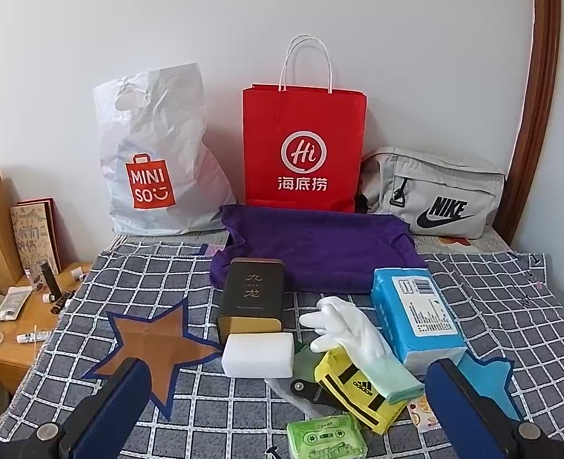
**Work out how far the checked cloth at <241, 430> is from the camera's viewpoint. I need it in mm. No need to be exact.**
299 millimeters.

**Estimate how far from the lens the surface at <477, 387> is. I need it in mm. No need to be exact.**
338 millimeters.

**Looking at this photo, what's the depth of the surface at <233, 26>? I need it in mm. No need to be exact.**
592 millimeters.

**Who's farther from the camera here, the surface at <510, 305> or the surface at <336, 388>?**
The surface at <510, 305>.

**The surface at <363, 452> is less than 500 millimeters from camera, true? Write 1 for yes and 0 for no.**
1

**At what distance from the camera does the surface at <336, 72> appear? I need it in mm. No need to be exact.**
651 millimeters.

**What's the camera's distance to the surface at <293, 197>? I need it in mm. No need to be exact.**
663 millimeters.

